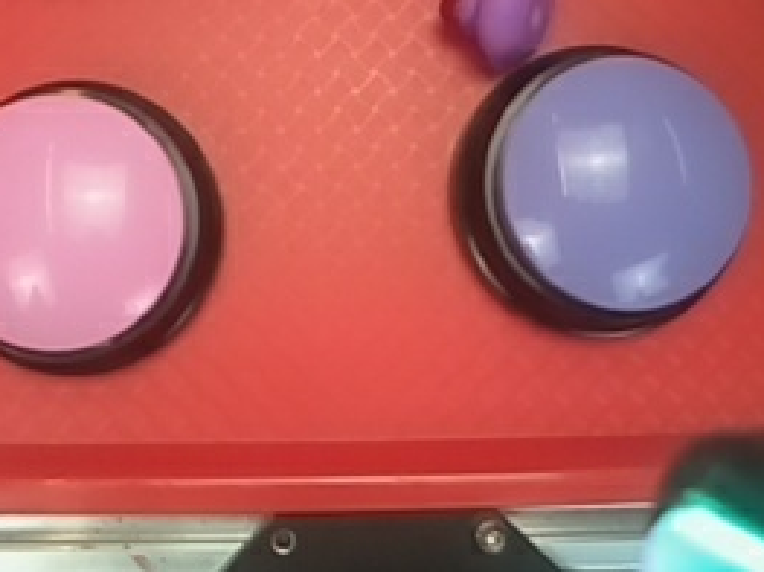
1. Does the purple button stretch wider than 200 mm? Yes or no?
No.
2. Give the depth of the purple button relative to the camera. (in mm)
261 mm.
